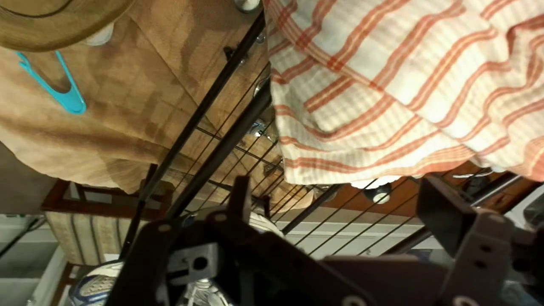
Q1. What is the distance between the camera and the point at (347, 17)?
A1. 19.7 cm.

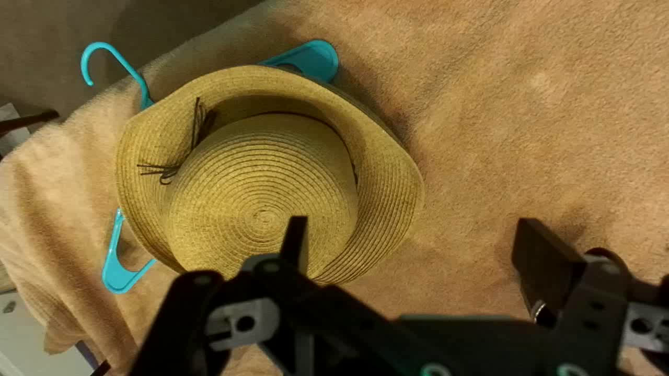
Q2. What is the distance between the camera and the point at (608, 32)?
A2. 33.3 cm.

